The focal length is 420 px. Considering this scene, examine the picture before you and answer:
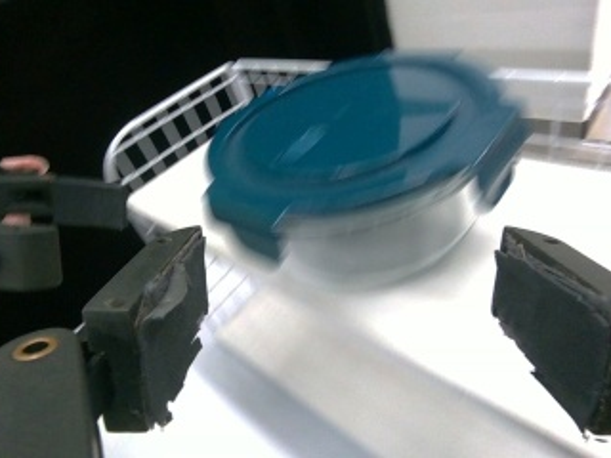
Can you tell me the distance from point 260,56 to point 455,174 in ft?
4.610

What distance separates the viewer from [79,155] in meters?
1.103

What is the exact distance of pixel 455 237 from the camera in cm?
19.6

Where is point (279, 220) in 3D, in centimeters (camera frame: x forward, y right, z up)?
(15.9, -1.0, 0.3)

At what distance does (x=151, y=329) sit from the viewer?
73 mm

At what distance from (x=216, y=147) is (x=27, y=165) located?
0.357 ft

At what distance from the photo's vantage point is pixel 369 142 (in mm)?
184

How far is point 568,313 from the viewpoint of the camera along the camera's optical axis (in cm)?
7.5

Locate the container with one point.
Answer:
(379, 229)

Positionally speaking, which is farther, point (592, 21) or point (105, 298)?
point (592, 21)

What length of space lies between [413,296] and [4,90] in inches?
43.41

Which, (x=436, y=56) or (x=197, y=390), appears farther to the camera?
(x=197, y=390)

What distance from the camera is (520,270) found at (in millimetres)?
88

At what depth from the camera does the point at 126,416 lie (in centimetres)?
7.3

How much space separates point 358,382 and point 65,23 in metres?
1.074

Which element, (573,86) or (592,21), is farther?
(592,21)

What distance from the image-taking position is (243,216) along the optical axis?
17.1 cm

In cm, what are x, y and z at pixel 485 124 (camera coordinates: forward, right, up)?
(16.6, 7.3, 4.2)
